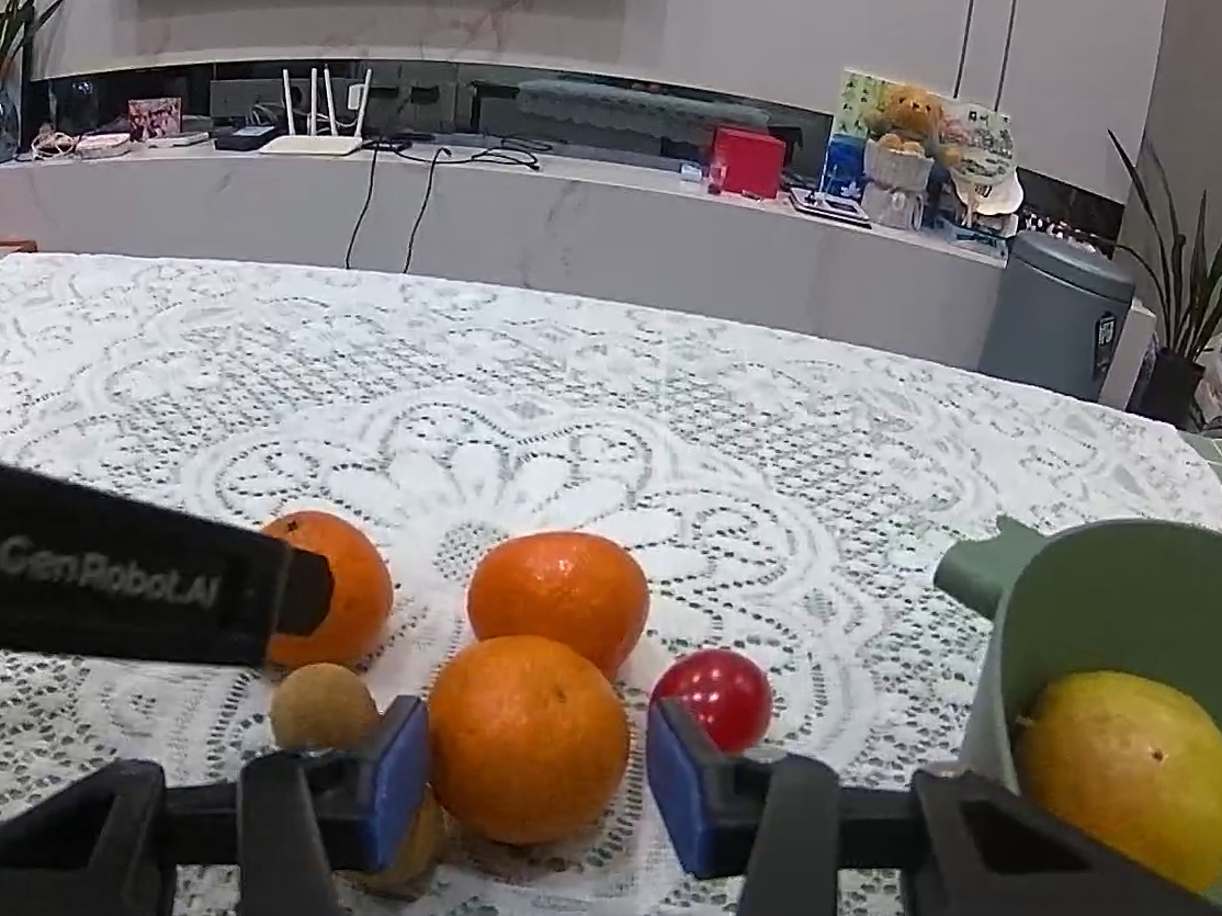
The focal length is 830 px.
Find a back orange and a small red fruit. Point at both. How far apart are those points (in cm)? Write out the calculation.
Back orange: at (561, 585), depth: about 20.2 cm
Small red fruit: at (714, 683), depth: about 19.6 cm
Gap in the image plane: about 4.5 cm
Depth gap = 20.2 - 19.6 = 0.6 cm
Total distance = sqrt(gap in the image plane^2 + depth gap^2) = sqrt(4.5^2 + 0.6^2) = 4.5 cm
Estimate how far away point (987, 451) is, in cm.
38.8
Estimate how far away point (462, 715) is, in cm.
16.8
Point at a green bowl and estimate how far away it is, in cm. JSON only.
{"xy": [1213, 574], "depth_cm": 16.8}
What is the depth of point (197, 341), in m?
0.405
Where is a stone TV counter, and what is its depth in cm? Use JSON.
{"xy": [445, 212], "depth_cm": 147.8}
